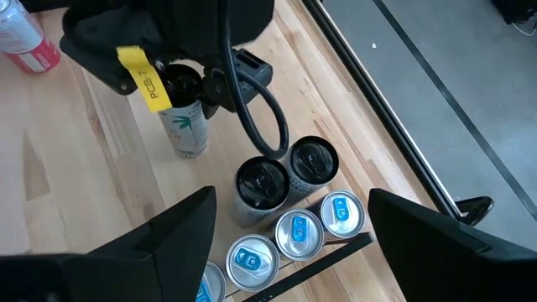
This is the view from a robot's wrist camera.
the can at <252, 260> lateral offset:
Left by 3.1 cm
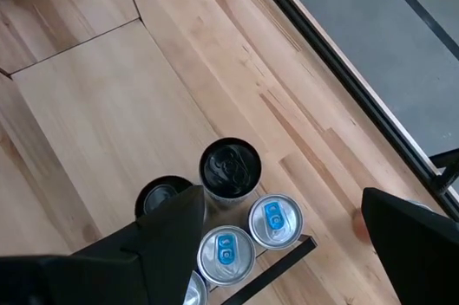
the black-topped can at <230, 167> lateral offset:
Left by 4.0 cm
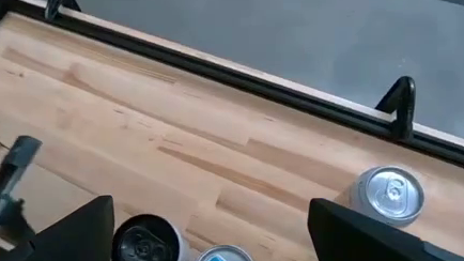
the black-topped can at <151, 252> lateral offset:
Left by 3.8 cm
